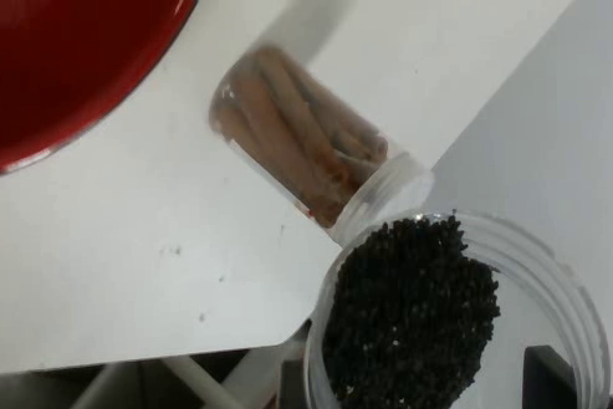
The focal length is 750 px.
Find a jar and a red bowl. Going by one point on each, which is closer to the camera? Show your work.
Jar: at (341, 168), depth: about 39.6 cm
Red bowl: at (6, 77), depth: about 25.1 cm
Comparison: 25.1 < 39.6
Closer: red bowl
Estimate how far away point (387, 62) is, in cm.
56.8
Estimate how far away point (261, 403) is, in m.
1.369
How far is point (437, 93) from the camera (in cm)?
70.0
